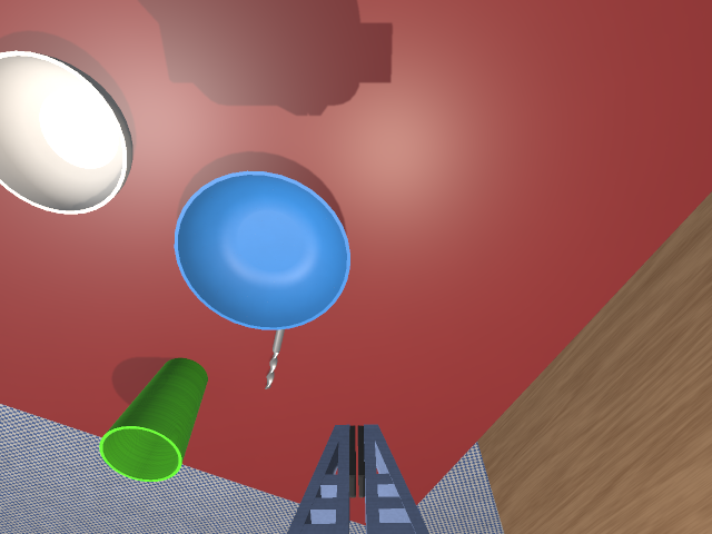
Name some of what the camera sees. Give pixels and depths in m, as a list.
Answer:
- bowl (261, 250): 0.398 m
- cup (160, 416): 0.383 m

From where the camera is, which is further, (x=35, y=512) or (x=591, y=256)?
(x=35, y=512)

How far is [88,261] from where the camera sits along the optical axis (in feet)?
1.348

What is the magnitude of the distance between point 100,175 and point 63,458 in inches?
62.01

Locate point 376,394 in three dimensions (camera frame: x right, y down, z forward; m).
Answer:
(0.024, 0.147, 0.483)

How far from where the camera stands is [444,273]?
0.410 m

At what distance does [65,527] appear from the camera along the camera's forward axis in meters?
1.665

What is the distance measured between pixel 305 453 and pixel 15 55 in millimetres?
484

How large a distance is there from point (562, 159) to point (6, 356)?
0.609 meters

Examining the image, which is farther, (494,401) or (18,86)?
(494,401)

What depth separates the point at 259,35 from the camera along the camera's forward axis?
1.048 feet

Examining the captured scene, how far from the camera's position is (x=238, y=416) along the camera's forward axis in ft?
1.651

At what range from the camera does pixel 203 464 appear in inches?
21.40

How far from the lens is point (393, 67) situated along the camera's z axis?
328 millimetres

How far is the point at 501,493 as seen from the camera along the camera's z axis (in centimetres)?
76.9

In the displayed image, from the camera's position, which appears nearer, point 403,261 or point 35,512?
point 403,261

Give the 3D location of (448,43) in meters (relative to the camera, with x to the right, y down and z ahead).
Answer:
(0.071, -0.171, 0.320)

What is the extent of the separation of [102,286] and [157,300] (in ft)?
0.179
